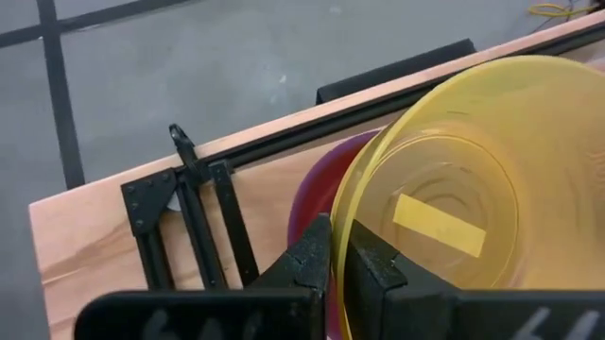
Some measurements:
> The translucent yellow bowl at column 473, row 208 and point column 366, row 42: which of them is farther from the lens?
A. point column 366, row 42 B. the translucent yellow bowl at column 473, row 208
A. point column 366, row 42
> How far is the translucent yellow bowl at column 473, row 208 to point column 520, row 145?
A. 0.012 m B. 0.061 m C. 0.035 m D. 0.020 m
C. 0.035 m
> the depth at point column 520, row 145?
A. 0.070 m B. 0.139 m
B. 0.139 m
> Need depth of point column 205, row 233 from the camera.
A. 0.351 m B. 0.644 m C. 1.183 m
A. 0.351 m
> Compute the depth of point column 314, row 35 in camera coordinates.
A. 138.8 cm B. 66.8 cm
A. 138.8 cm
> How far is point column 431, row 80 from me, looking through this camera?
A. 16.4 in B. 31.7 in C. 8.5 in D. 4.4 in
A. 16.4 in
